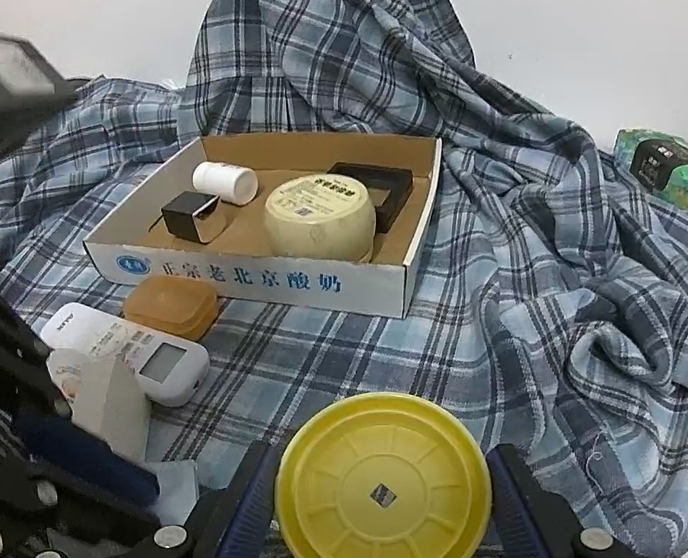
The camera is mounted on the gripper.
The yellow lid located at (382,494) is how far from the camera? 0.110 meters.
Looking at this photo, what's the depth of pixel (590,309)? 0.213 meters.
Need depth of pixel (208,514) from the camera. 0.081 meters.
